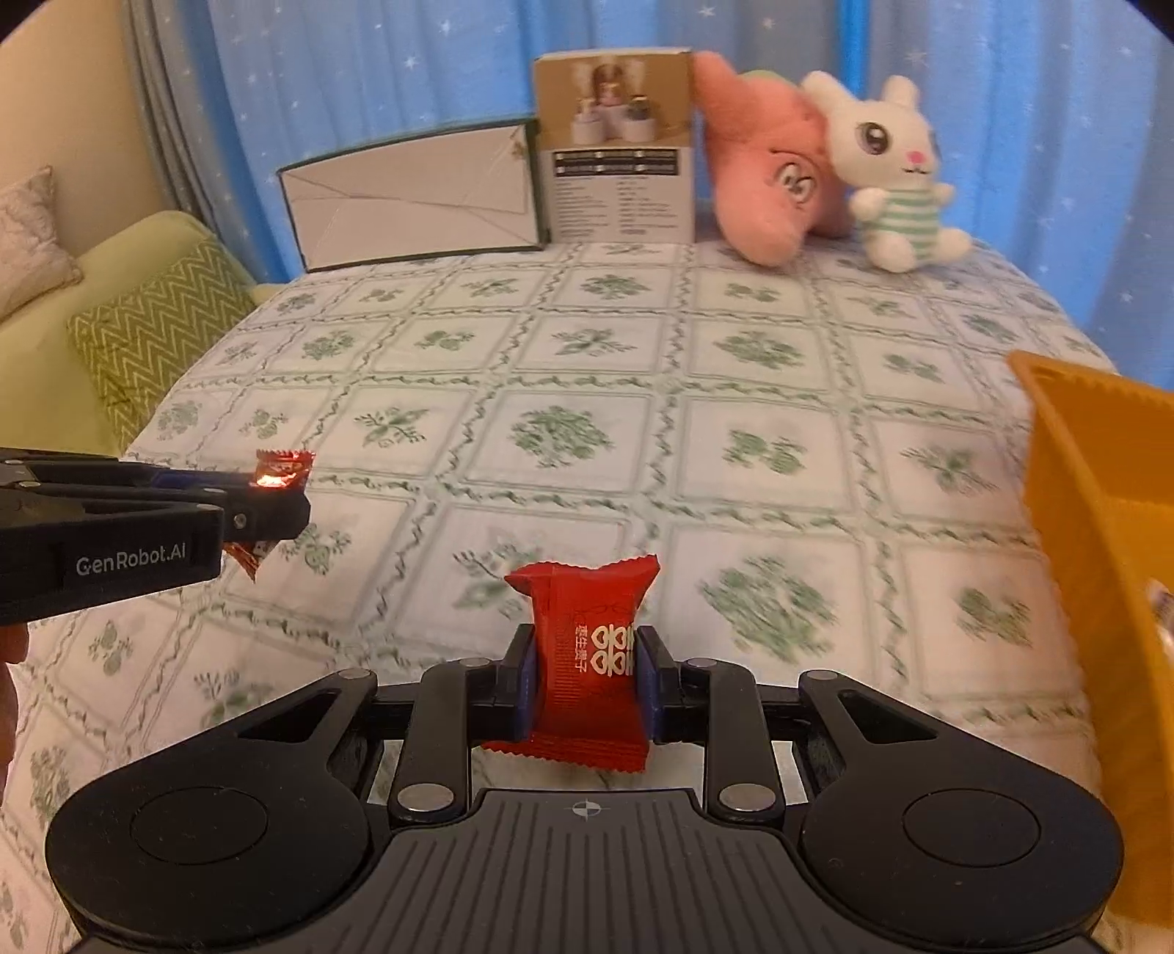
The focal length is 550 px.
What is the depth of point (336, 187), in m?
0.434
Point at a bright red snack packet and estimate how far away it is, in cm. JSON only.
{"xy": [585, 610], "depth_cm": 13.3}
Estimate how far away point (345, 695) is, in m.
0.079
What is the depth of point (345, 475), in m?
0.271
